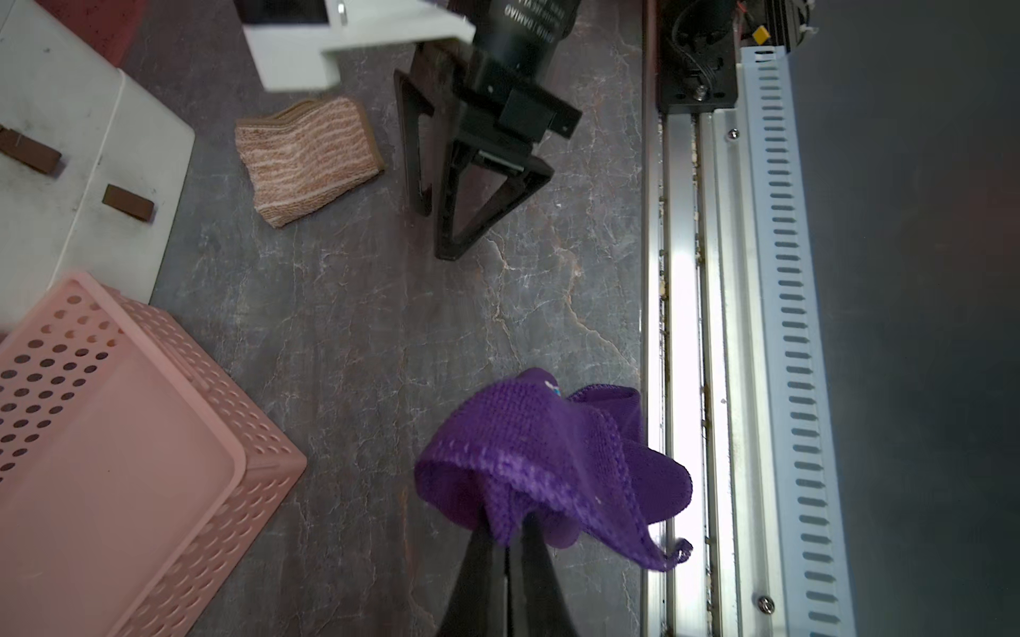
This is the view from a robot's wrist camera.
Based on the photo, is the fabric near (309, 153) narrow enough to grip with fingers that open to 24 cm? Return a boolean.
Answer: True
In the wrist camera image, does the purple dishcloth need to be moved right or left to be at the pink basket near (150, 470)?
Answer: left
As the image shows it, is the fabric near (309, 153) left or right of the pink basket near (150, 470)?
Answer: right
